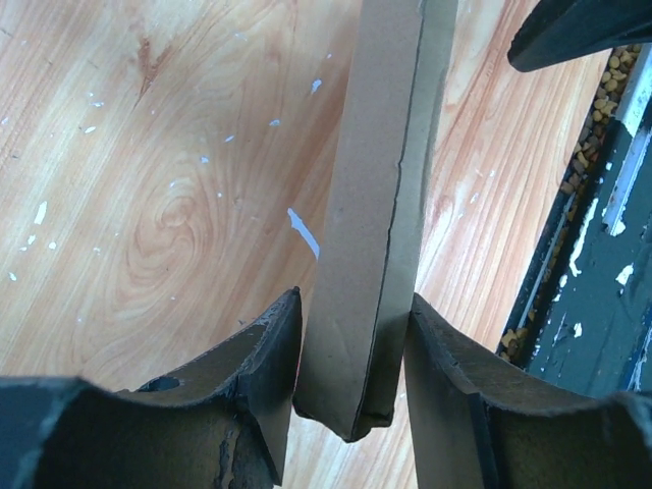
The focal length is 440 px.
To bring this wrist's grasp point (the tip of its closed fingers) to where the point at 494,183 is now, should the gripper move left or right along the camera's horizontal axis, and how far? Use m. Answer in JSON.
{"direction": "right", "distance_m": 0.077}

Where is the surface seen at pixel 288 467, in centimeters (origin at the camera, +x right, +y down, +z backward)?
(-1.6, 9.9, -19.6)

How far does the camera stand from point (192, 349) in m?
0.190

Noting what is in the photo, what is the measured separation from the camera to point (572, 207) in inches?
9.49

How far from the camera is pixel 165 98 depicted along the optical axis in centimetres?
19.0

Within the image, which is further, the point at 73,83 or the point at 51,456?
the point at 73,83

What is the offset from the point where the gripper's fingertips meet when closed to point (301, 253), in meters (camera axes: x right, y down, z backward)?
(-0.020, -0.015, -0.051)

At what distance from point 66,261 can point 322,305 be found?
12.1 centimetres

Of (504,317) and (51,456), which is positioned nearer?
(51,456)

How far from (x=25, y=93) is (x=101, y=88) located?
0.027 meters

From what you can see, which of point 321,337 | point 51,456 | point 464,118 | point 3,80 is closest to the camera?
point 51,456

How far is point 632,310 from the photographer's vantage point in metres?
0.235

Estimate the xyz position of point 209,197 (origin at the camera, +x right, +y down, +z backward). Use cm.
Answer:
(-4.9, -2.0, -19.2)

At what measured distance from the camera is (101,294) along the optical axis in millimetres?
184

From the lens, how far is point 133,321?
0.186m

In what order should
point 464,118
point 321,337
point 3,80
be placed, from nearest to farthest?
point 321,337, point 3,80, point 464,118

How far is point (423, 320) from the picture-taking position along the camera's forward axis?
0.112 metres

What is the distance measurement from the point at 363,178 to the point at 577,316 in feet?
0.583

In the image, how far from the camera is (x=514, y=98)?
0.223 metres

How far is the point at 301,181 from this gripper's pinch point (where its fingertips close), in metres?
0.072

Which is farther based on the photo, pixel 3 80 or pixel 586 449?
pixel 3 80

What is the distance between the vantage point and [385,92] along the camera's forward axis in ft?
0.384

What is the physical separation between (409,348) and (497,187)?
0.130 m

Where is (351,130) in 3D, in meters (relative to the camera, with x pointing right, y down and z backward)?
(0.007, -0.030, -0.118)

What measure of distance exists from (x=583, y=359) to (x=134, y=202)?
0.774ft

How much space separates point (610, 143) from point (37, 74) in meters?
0.283

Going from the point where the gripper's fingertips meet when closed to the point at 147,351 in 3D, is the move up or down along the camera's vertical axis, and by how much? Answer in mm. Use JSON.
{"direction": "down", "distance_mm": 26}
